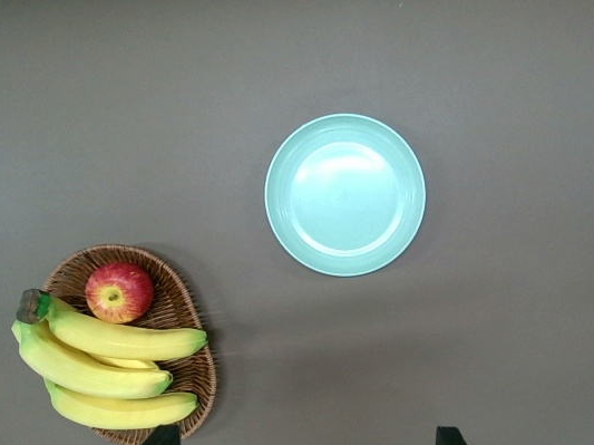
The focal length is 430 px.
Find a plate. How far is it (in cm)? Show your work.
Position in the image: (344, 195)
Endpoints: (345, 114), (345, 276)
Span in pixels = 276 - 114 = 162 px
True span ≈ 19.8 cm
Distance = focal length × true span / span in pixels = 430 × 19.8 / 162 = 52.6 cm
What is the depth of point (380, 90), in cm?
53.5
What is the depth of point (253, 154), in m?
0.549
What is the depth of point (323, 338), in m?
0.580
